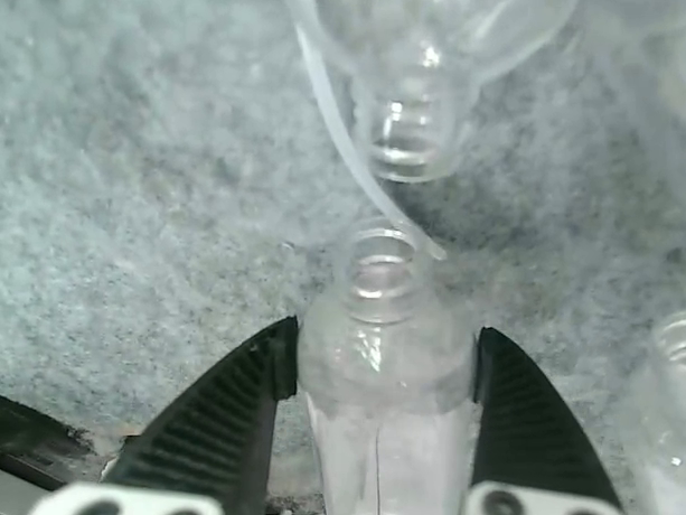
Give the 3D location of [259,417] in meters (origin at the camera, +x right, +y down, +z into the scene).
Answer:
(-0.017, 0.032, 0.101)

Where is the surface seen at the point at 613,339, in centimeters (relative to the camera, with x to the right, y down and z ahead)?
(7.3, 2.2, 13.5)

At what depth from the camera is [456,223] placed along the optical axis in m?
0.117

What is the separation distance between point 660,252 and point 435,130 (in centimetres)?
6.1

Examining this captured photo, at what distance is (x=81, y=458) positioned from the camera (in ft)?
0.699

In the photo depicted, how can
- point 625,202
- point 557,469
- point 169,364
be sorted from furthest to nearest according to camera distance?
point 169,364, point 625,202, point 557,469

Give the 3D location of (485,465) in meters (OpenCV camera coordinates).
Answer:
(0.024, 0.036, 0.086)

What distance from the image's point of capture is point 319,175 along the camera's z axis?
113 mm

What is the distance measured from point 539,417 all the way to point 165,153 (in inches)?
3.80

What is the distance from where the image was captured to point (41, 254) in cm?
14.1

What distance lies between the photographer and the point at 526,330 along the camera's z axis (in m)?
0.136

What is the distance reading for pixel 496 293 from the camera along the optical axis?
0.129 metres

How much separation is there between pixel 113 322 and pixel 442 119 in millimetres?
115

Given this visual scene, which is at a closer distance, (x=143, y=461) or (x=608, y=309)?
(x=143, y=461)

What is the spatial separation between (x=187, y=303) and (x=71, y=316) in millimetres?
40

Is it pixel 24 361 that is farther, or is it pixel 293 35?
pixel 24 361

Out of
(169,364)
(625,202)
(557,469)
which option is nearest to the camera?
(557,469)

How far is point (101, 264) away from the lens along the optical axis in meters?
0.140

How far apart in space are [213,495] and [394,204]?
69mm

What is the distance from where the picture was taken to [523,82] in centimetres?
9.6

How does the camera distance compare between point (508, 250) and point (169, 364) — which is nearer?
point (508, 250)

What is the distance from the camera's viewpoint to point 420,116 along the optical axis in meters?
0.103

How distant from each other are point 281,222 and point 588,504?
0.084m
